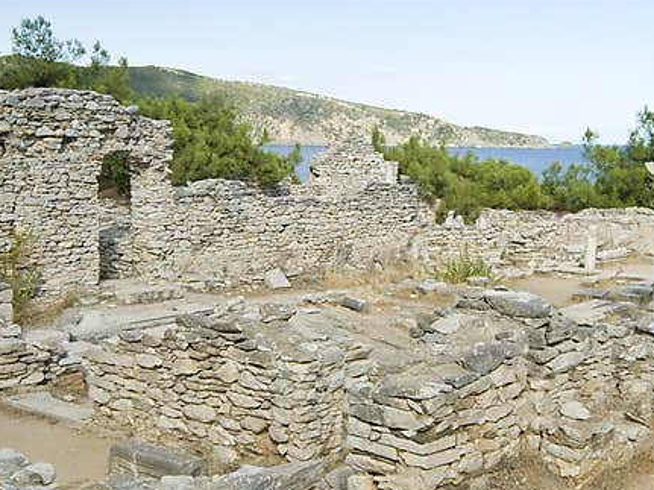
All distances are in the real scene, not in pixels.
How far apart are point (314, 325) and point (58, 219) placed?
19.0 ft

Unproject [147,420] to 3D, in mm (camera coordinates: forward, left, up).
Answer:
(8617, 1849, -1828)

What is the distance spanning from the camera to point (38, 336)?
457 inches

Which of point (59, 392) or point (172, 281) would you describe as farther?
point (172, 281)

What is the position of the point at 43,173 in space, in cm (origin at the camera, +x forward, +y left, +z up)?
(1552, 522, 131)

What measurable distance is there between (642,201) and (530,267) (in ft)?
26.4

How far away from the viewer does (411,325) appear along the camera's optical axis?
1353 cm

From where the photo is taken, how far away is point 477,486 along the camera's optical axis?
21.8ft

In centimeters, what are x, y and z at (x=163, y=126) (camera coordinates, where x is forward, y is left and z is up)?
(1732, 338, 245)

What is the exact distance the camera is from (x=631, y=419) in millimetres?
8264

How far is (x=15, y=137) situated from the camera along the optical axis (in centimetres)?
1525

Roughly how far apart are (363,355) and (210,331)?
264cm

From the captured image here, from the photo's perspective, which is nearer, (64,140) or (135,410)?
(135,410)

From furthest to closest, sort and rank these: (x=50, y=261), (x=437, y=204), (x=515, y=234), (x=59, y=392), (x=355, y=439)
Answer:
(x=437, y=204) > (x=515, y=234) > (x=50, y=261) > (x=59, y=392) > (x=355, y=439)

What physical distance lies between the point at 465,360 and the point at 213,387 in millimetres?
2638

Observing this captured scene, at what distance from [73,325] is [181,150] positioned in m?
10.7

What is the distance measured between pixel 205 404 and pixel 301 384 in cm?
118

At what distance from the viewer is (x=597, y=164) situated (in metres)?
27.4

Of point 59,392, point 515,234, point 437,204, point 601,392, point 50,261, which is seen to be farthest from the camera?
point 437,204

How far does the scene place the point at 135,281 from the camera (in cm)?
1719

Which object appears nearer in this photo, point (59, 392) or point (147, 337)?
point (147, 337)

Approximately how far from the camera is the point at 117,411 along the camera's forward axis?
29.2ft

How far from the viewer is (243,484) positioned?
15.7 ft
